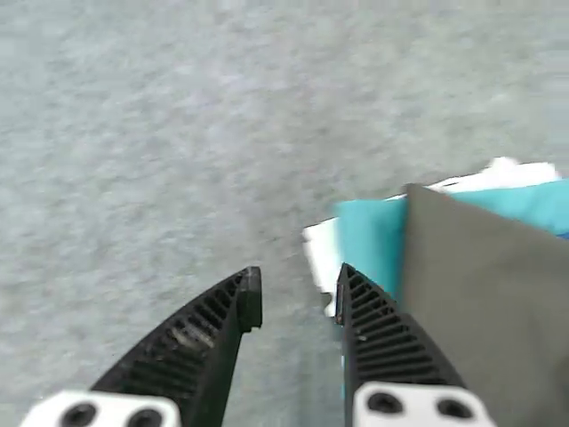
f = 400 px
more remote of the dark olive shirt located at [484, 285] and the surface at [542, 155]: surface at [542, 155]
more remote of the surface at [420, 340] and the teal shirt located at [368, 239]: teal shirt located at [368, 239]
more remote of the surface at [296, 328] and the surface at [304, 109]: surface at [304, 109]
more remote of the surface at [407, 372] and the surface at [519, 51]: surface at [519, 51]
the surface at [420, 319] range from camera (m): 0.170
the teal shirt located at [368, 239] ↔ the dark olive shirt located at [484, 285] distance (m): 0.053
